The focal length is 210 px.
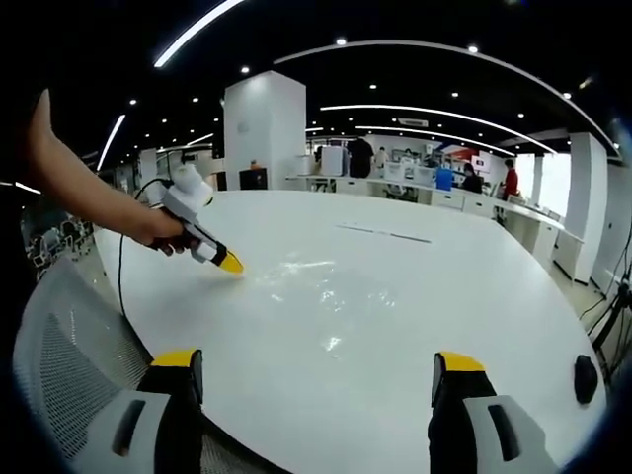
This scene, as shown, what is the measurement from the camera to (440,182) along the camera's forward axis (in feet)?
5.938

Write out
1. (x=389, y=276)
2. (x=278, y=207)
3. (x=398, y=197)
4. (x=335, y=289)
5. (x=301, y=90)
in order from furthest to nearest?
(x=398, y=197), (x=301, y=90), (x=278, y=207), (x=389, y=276), (x=335, y=289)

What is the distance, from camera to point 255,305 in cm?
30.8

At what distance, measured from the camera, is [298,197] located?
1139 millimetres

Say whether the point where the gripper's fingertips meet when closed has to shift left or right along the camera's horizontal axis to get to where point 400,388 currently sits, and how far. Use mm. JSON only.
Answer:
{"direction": "right", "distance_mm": 77}

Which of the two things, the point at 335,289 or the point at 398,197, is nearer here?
the point at 335,289

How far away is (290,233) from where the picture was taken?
0.597 meters

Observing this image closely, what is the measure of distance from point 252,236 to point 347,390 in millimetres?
497

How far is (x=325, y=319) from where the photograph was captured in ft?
0.926

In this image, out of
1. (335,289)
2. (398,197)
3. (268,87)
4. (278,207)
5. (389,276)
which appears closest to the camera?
(335,289)

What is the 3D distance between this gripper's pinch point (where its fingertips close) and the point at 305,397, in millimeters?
99

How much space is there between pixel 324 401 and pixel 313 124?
213.61 inches

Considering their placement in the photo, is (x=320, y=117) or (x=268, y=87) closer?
(x=268, y=87)

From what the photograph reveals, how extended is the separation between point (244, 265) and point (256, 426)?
33.3 cm

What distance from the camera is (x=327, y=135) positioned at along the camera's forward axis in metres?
4.579

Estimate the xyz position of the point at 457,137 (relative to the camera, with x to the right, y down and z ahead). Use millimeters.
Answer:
(3291, -2735, 3475)

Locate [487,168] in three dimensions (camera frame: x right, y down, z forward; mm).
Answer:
(3060, -1559, 2570)

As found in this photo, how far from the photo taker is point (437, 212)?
885 millimetres

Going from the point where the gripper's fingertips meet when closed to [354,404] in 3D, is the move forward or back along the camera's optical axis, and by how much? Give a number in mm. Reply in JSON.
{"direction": "forward", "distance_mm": 37}

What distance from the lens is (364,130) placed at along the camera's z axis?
445.6 centimetres

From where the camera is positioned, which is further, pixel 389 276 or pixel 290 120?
pixel 290 120

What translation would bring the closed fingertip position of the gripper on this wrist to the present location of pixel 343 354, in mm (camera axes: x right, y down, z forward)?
(21, 60, 98)

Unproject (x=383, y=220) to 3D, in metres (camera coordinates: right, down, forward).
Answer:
(0.243, -0.125, 0.717)

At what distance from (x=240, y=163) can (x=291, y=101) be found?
1.074m

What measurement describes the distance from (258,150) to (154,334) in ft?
8.019

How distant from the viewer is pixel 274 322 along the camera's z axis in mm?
276

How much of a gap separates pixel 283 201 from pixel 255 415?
3.220ft
